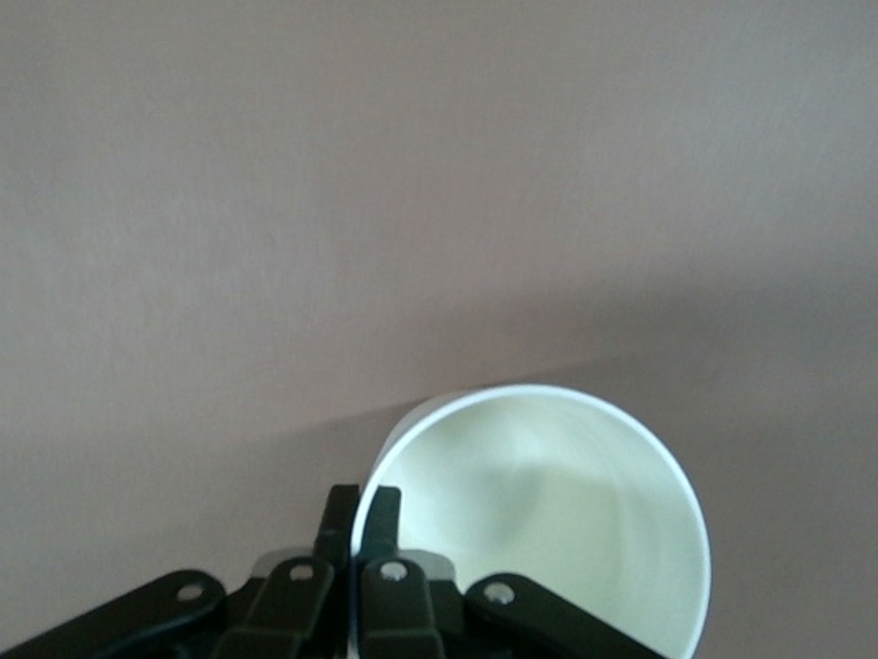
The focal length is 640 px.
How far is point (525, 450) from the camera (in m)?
0.21
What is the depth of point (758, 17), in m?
0.21
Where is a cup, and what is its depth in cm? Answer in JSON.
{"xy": [538, 481], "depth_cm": 20.5}
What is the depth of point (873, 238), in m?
0.21
